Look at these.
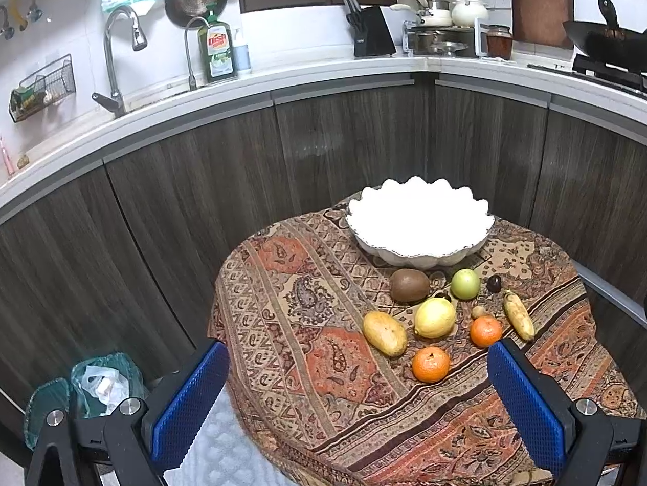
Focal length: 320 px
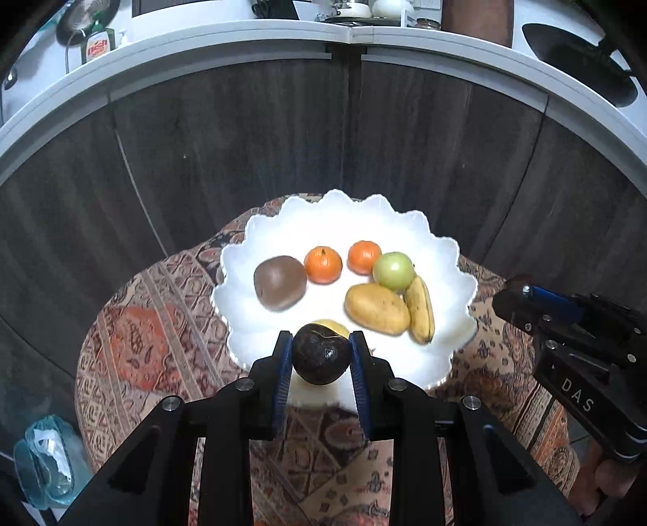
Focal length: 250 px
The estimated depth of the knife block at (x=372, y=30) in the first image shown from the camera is 105.3 cm.
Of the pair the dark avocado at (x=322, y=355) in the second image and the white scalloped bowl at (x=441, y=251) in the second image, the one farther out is the white scalloped bowl.
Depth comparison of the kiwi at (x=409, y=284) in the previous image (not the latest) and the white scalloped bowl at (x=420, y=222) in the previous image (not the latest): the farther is the white scalloped bowl.
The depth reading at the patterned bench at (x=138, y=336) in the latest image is 25.6 cm.
